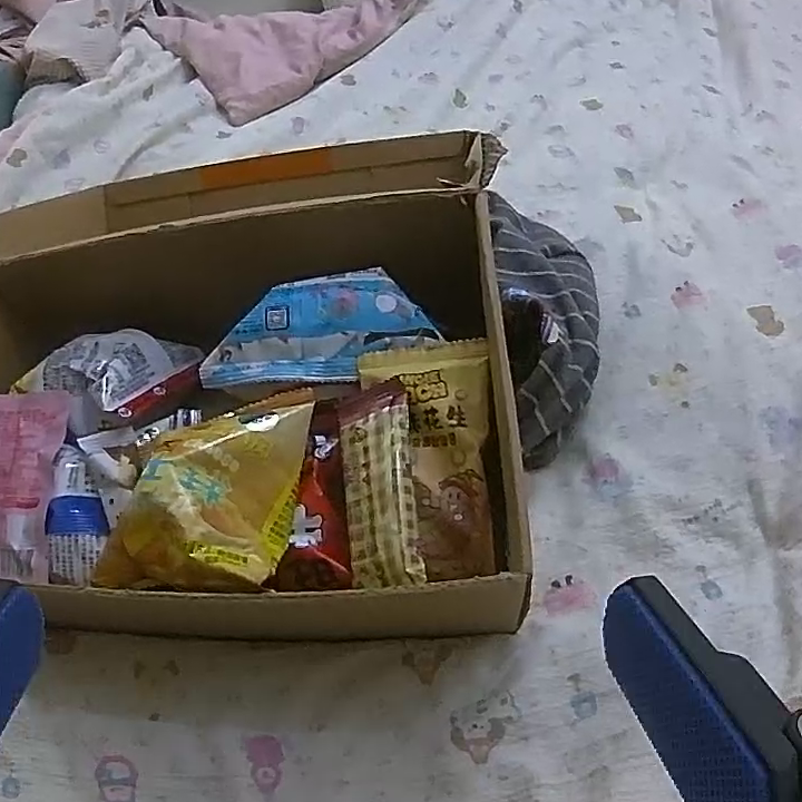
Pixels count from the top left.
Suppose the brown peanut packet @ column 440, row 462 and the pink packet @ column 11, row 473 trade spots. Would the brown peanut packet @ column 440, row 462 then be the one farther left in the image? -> Yes.
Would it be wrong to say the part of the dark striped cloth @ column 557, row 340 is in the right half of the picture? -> No.
